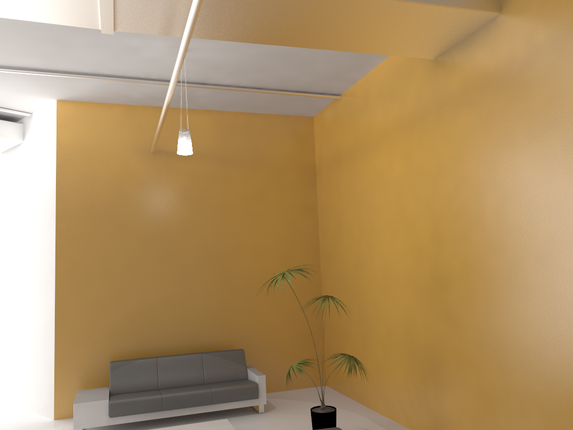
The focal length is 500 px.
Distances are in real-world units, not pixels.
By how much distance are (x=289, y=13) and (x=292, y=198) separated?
14.2 feet

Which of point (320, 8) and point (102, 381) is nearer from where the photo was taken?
point (320, 8)

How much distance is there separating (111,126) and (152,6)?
3883 millimetres

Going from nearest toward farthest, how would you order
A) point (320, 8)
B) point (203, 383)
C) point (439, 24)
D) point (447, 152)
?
point (320, 8)
point (439, 24)
point (447, 152)
point (203, 383)

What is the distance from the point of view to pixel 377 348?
21.3 feet

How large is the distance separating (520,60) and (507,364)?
8.59 feet

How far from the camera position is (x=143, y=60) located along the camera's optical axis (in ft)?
19.7

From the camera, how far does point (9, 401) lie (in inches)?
306

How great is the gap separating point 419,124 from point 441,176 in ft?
2.40

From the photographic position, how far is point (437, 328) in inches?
208

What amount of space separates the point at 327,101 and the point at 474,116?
3.35m

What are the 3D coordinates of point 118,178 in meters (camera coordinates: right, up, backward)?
(-2.50, 0.54, -7.39)

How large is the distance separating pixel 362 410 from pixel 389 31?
4758 millimetres

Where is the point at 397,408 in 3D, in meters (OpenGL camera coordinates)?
(1.35, -2.36, -6.05)

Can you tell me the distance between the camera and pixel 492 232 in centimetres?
452

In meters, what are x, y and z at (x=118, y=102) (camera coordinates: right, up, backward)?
(-2.52, 1.69, -7.44)

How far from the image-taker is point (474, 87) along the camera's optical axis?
186 inches

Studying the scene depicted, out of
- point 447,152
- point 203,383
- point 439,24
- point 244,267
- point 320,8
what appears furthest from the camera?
point 244,267

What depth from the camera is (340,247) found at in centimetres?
755

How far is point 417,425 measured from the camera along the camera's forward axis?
564cm

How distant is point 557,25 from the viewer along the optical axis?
384cm

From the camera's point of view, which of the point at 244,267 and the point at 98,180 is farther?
the point at 244,267

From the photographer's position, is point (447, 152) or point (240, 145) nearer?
point (447, 152)
